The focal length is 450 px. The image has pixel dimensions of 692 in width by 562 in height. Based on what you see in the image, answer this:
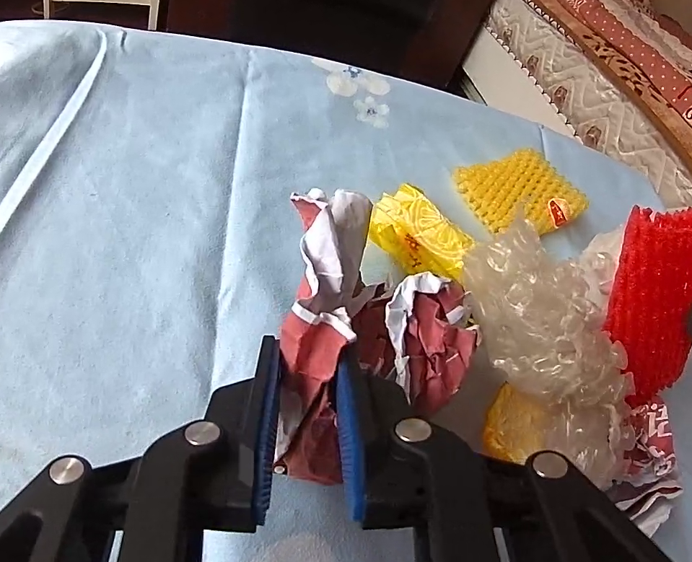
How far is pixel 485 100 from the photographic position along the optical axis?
122.3 centimetres

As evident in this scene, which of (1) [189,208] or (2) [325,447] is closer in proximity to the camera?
(2) [325,447]

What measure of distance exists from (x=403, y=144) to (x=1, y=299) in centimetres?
21.4

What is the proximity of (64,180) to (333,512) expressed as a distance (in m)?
0.167

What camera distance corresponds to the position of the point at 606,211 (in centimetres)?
28.8

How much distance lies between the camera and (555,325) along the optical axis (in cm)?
12.7

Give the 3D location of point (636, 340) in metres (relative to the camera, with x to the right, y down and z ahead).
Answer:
(0.118, 0.027, 0.151)

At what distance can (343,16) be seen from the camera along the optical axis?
1086 mm

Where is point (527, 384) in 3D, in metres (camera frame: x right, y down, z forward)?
(0.059, 0.035, 0.134)

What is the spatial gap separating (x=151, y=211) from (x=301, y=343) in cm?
9.8

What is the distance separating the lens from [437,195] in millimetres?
232

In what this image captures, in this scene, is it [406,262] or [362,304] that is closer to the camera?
[362,304]

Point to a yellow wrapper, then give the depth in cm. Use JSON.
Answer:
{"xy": [417, 231], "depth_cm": 18.6}

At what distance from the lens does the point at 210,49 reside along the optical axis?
8.93 inches

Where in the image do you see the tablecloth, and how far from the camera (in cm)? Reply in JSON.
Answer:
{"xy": [60, 217], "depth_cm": 15.0}

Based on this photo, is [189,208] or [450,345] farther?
[189,208]

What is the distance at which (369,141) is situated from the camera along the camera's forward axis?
9.32 inches

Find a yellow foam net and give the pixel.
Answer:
[518,188]

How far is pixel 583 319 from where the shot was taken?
0.128 meters

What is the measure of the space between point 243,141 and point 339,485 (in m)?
0.160
